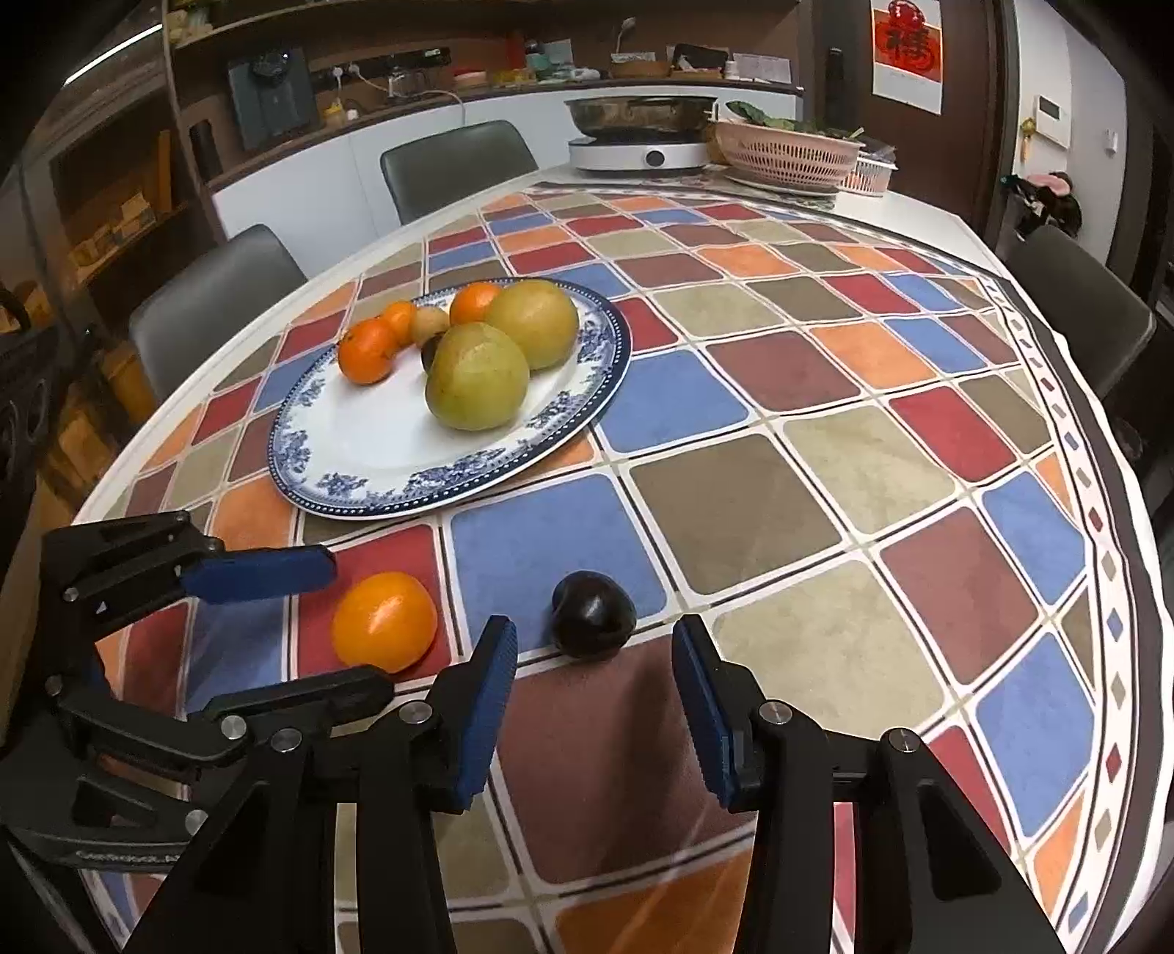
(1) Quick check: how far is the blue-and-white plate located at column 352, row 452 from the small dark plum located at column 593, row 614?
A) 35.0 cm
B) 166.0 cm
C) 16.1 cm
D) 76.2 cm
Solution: C
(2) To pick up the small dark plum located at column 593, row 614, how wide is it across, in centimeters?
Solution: 2.5 cm
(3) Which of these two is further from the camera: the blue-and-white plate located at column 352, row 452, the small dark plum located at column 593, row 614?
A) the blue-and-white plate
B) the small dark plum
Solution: A
